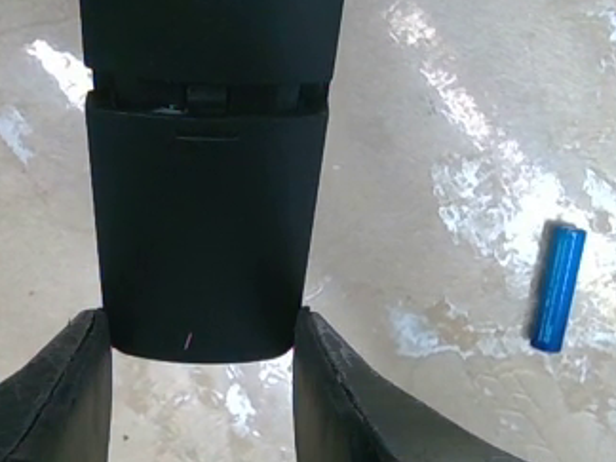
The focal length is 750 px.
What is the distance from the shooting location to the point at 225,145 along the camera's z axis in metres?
0.12

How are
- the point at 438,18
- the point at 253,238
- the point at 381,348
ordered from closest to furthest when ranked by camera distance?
1. the point at 253,238
2. the point at 438,18
3. the point at 381,348

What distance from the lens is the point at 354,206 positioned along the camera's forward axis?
0.26 m

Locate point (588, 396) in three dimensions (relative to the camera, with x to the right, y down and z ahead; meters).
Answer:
(0.098, 0.058, 0.276)

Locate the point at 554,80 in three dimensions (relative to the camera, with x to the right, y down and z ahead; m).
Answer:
(0.079, -0.049, 0.255)

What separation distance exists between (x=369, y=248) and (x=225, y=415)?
8.3 centimetres

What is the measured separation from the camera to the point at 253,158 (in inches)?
4.69

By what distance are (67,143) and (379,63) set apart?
0.367 feet

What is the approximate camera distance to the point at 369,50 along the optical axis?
0.25 m

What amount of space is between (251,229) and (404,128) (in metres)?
0.14

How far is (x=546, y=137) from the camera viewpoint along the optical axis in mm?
259

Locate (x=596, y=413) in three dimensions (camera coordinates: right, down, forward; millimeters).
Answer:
(101, 65, 278)

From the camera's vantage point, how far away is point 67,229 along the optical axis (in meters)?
0.27

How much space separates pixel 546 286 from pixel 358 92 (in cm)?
9.1

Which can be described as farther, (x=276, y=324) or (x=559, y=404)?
(x=559, y=404)

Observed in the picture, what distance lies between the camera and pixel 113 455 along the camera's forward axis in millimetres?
284

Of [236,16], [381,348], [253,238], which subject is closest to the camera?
[236,16]

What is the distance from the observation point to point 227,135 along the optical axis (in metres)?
0.12

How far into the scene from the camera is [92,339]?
0.397 ft

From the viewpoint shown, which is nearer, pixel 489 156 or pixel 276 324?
pixel 276 324

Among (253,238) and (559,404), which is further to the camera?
(559,404)

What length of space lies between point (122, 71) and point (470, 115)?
0.556 ft

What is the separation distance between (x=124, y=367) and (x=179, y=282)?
0.16 meters
